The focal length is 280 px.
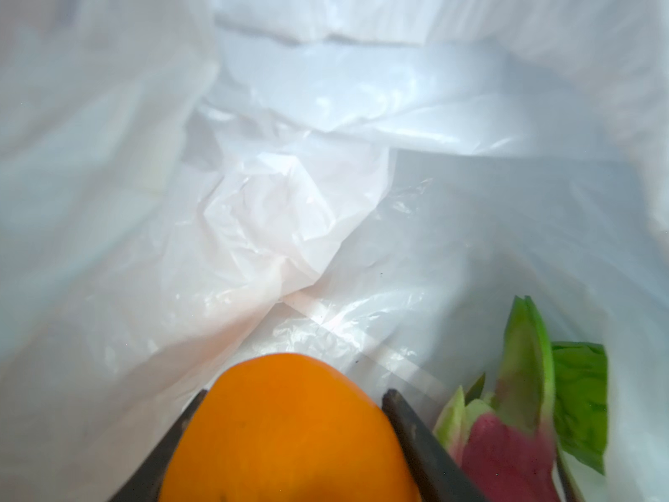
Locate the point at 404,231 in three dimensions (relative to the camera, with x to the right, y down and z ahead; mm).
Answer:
(52, -15, 224)

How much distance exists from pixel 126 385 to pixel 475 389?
0.219m

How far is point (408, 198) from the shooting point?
228 millimetres

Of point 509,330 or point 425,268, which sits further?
point 425,268

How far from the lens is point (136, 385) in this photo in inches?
6.24

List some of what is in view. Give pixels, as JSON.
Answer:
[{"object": "orange", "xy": [289, 434]}]

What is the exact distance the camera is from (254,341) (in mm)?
181

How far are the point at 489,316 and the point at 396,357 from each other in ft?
0.262

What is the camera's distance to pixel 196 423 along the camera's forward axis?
0.068 meters

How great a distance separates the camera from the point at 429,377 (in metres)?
0.203

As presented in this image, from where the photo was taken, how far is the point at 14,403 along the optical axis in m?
0.140

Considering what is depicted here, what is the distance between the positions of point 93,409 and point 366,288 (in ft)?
0.604

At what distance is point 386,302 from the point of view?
0.686 ft

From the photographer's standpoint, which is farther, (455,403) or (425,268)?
(425,268)

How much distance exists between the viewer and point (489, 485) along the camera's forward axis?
14.5cm

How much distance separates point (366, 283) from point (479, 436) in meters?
0.100

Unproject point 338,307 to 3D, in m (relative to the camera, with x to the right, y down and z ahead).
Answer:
(0.001, 0.037, 0.199)
